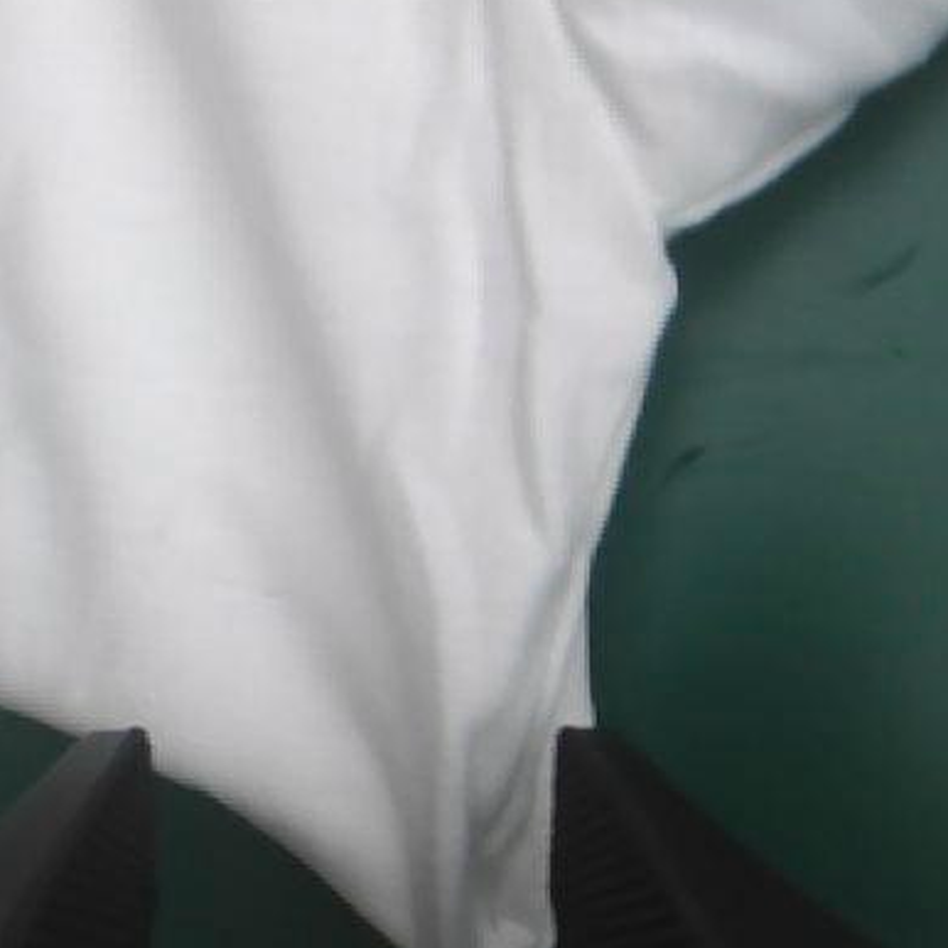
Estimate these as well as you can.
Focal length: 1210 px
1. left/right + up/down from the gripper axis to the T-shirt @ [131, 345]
left: 3.1 cm, up: 3.1 cm
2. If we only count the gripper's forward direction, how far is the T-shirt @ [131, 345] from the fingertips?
7.3 cm
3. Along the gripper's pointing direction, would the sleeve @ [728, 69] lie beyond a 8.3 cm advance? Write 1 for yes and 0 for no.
0
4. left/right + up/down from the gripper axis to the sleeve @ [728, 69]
right: 4.9 cm, up: 6.9 cm
